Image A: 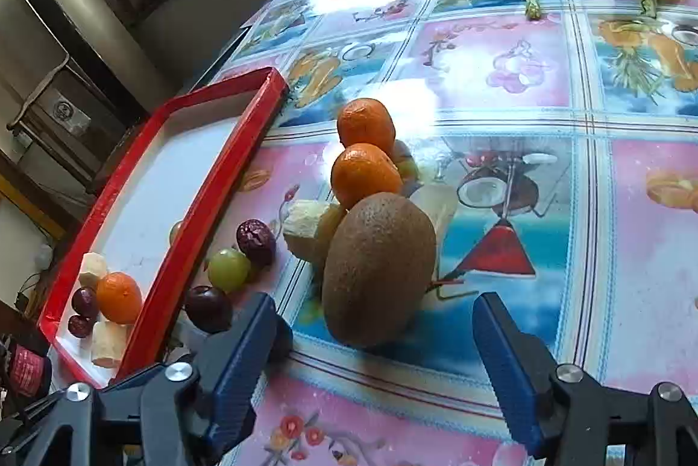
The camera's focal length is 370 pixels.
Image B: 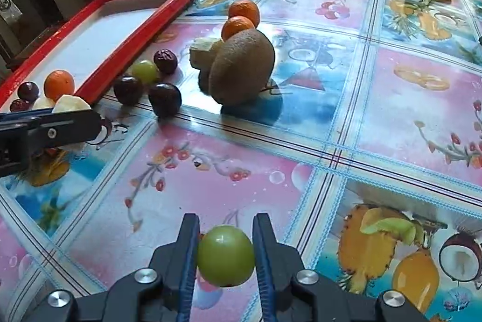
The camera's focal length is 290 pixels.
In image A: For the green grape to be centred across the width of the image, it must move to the right.
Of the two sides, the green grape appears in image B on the left.
